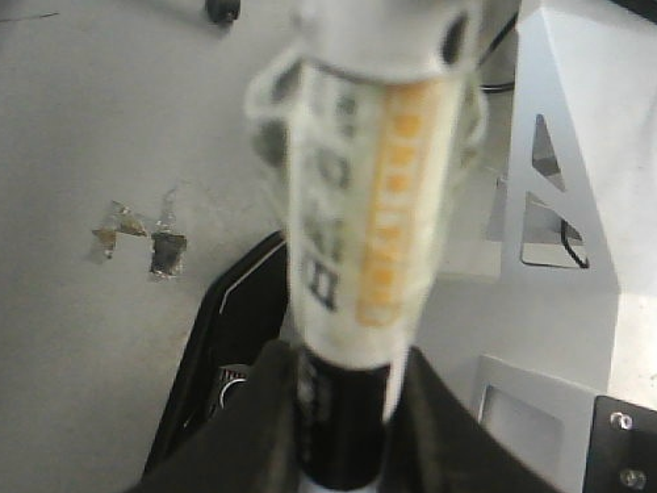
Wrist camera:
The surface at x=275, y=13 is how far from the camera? Maybe 1.129 m.
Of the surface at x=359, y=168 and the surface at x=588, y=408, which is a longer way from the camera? The surface at x=588, y=408 is farther.
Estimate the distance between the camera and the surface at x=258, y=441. Somewhere near 0.085 m.
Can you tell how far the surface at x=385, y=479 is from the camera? It's about 0.111 m away.
